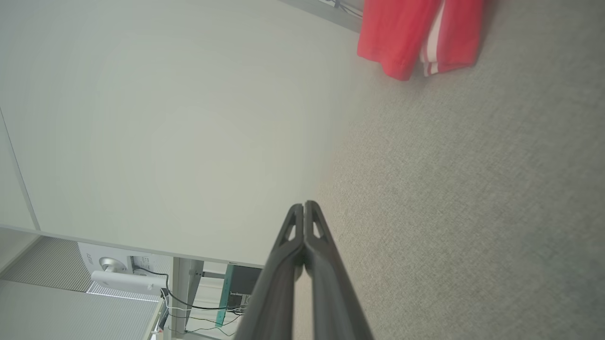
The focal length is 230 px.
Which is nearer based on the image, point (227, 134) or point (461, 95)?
point (461, 95)

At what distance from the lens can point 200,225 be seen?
2.975 feet

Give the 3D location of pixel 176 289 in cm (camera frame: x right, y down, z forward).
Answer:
(-64.9, 51.1, 118.0)

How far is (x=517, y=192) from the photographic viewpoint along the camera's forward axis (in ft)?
0.413

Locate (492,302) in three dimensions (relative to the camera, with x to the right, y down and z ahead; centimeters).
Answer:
(10.7, 6.4, 12.8)

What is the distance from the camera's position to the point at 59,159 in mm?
704

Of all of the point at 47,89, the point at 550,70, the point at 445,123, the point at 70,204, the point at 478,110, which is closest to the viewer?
the point at 550,70

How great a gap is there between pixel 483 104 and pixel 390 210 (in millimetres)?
108

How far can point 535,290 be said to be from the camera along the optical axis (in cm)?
11.1

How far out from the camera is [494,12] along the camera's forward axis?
15.8cm

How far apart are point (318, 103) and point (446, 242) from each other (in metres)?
0.618

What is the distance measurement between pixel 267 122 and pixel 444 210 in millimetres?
630

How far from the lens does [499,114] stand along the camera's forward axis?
0.143 m

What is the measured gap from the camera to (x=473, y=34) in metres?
0.158

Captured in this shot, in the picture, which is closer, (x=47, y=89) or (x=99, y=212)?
(x=47, y=89)

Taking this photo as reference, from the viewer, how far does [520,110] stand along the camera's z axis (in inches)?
5.19

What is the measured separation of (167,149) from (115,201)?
0.295 metres

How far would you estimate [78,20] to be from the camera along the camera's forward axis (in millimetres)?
532

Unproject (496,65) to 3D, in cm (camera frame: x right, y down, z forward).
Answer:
(12.9, -8.3, 15.0)

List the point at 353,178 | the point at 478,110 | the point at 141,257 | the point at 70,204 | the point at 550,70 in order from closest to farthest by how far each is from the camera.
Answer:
the point at 550,70, the point at 478,110, the point at 353,178, the point at 70,204, the point at 141,257

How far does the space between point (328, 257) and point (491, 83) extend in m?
0.168

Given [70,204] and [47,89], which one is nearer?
[47,89]

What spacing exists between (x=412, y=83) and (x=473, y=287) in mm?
191
